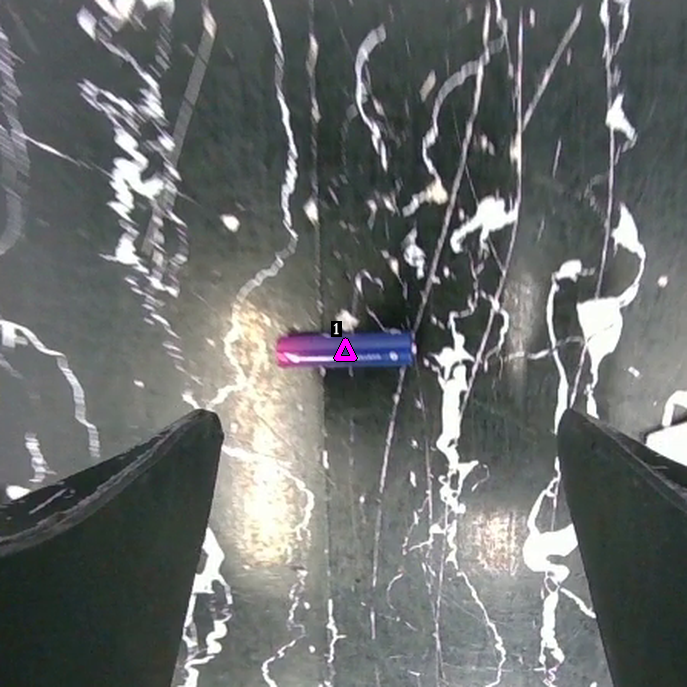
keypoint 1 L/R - Left
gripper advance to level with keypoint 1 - 1.6 inches
